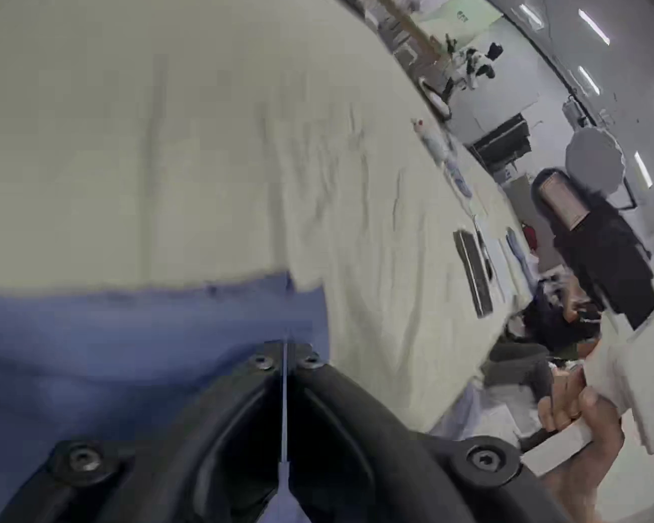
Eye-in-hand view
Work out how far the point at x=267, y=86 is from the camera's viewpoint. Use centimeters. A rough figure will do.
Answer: 27 cm
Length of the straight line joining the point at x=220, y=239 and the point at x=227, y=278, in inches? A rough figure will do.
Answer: 1 in
